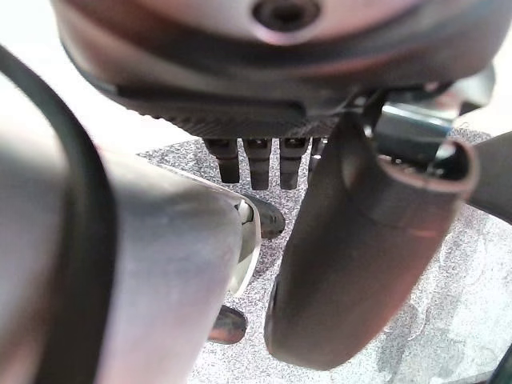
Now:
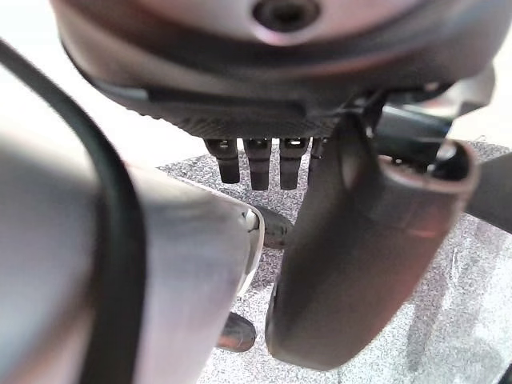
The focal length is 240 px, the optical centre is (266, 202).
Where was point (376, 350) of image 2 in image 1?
hidden
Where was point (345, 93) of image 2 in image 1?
on the gripper
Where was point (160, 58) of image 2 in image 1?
on the gripper
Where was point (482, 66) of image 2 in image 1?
on the gripper
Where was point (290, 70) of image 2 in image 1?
on the gripper
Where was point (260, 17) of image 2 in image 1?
on the gripper
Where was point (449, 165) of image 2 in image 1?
on the gripper
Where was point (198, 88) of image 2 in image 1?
on the gripper
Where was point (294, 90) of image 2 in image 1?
on the gripper
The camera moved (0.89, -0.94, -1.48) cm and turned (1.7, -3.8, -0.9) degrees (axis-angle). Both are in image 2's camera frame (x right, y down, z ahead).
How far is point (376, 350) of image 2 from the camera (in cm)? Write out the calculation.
Match in image 1: hidden, so can't triangulate
Estimated depth: about 53.0 cm
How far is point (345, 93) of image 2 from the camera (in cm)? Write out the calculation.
Match in image 1: it moves with the camera, so can't triangulate
Estimated depth: about 5.2 cm
